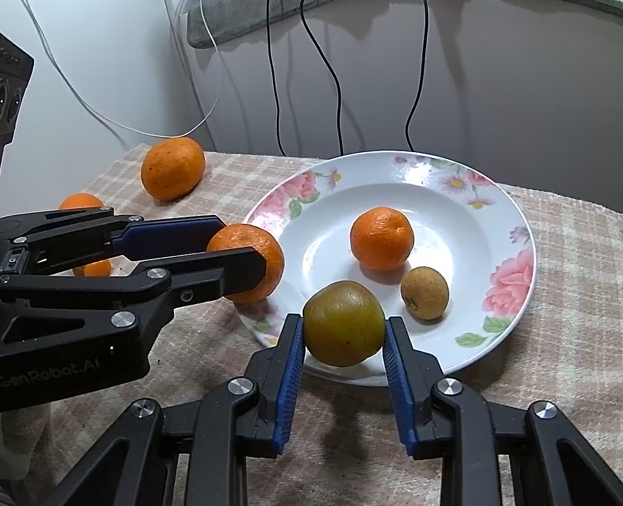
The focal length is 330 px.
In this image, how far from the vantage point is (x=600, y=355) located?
11.9cm

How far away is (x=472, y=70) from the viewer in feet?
1.03

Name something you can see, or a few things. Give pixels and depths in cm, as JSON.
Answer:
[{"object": "small tangerine", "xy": [382, 237], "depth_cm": 17.2}, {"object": "greenish-brown round fruit", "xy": [345, 322], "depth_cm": 11.0}, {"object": "small tan fruit", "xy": [425, 291], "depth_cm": 15.1}]

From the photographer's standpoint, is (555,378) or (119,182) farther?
(119,182)

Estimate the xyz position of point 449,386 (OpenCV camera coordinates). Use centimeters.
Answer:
(3.6, 3.6, 7.5)

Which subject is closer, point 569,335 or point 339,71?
point 569,335

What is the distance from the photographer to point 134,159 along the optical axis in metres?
0.43

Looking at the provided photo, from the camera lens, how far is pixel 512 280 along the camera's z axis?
14.0cm

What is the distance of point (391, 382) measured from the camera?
9.7cm

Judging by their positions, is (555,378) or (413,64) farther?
(413,64)

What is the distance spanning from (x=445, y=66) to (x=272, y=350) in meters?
0.39

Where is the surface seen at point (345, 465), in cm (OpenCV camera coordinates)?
(1.3, 9.6, 12.3)

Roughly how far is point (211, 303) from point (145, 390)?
0.07 m

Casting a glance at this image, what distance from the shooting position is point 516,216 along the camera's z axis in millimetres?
162

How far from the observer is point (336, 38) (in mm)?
370

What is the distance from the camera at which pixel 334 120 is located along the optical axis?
47.2cm

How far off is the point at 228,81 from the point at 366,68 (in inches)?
10.26

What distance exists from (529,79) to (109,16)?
624 mm
